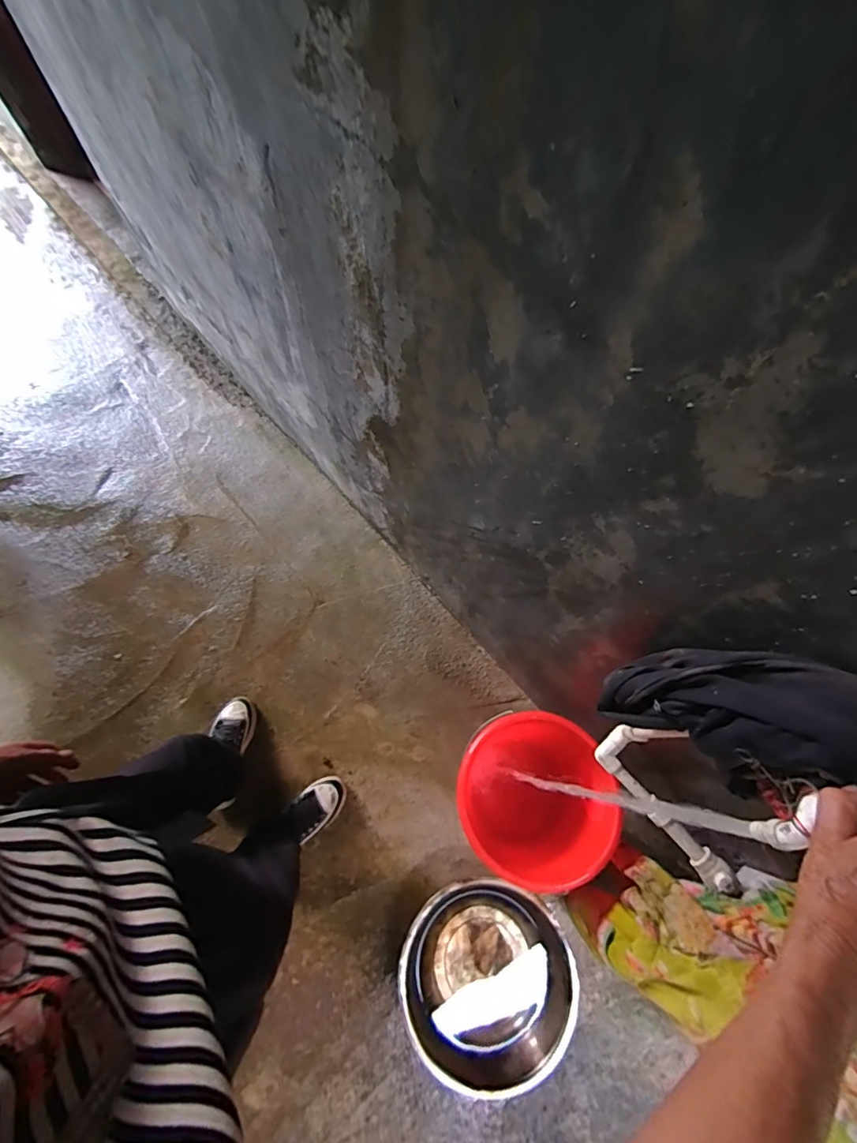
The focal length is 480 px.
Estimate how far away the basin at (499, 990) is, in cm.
99.5
